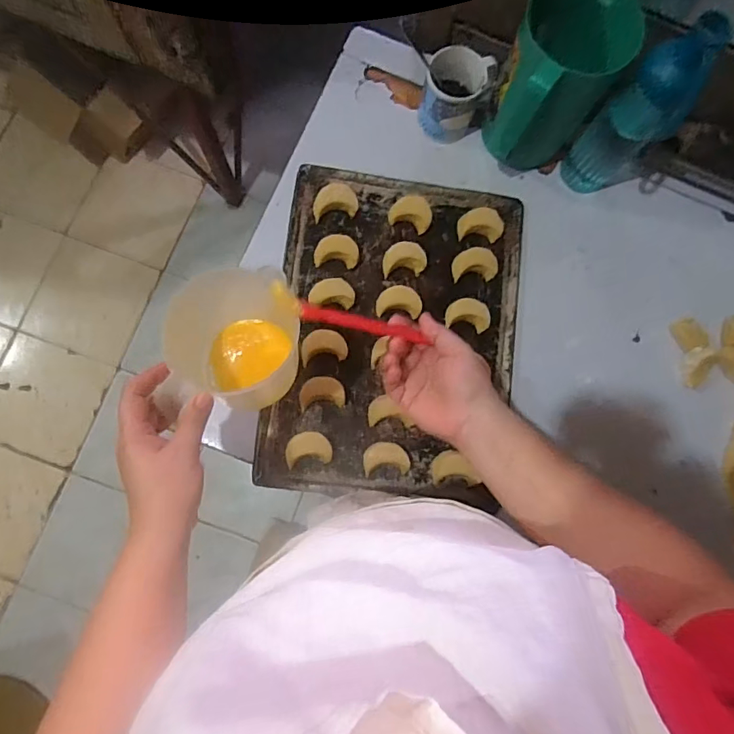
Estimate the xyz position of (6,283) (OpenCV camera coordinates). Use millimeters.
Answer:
(-1058, -246, 1444)

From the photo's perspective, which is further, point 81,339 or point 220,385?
point 81,339

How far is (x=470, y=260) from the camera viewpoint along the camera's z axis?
0.703m

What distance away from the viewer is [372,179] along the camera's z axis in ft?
2.382

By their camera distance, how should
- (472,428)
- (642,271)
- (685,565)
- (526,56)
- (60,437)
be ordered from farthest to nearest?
(60,437), (642,271), (526,56), (472,428), (685,565)

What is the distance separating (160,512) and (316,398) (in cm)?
29.3

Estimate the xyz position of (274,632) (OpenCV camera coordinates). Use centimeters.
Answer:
(-4.3, 12.4, 22.9)

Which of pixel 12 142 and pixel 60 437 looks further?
pixel 12 142

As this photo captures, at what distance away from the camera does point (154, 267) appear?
59.60 inches

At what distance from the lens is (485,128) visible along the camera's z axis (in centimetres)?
72.8

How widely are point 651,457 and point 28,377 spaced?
1.540 m

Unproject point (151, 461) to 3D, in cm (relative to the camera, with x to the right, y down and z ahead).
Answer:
(-16.9, 7.4, 38.4)

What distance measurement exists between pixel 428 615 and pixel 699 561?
26.5cm

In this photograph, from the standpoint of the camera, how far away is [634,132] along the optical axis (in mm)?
615

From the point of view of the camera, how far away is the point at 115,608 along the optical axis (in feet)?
1.172

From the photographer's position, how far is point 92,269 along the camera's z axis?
4.866ft

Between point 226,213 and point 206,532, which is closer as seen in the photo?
point 206,532

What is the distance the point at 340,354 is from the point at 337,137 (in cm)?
34.4

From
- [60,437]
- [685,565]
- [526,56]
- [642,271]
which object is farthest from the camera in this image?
[60,437]

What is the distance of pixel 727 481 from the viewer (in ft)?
2.336

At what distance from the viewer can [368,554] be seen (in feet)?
1.042

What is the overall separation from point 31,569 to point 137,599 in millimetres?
1258

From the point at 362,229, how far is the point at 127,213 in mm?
1113
